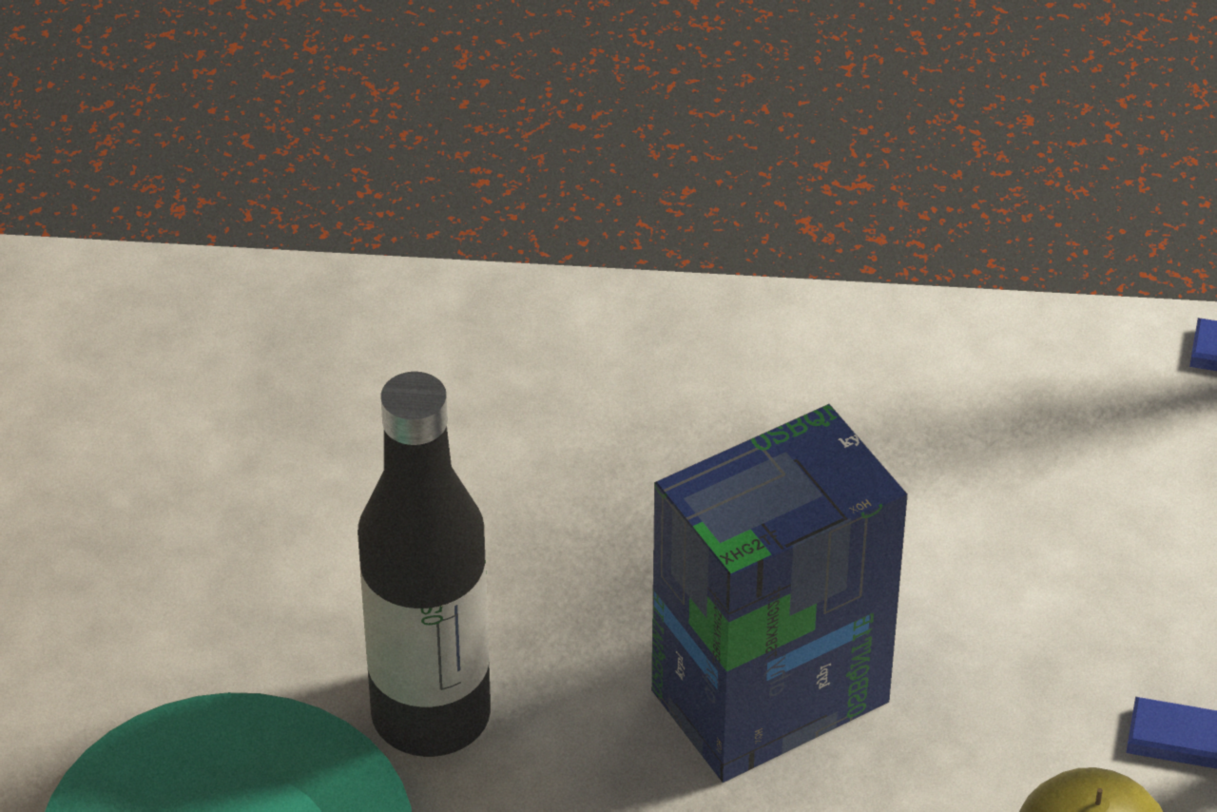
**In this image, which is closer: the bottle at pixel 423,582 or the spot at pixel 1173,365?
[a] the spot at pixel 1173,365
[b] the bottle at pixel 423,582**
[b]

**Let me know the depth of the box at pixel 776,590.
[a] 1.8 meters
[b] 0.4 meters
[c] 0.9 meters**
[a]

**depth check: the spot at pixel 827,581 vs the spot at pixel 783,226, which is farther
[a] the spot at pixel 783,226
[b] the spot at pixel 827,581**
[a]

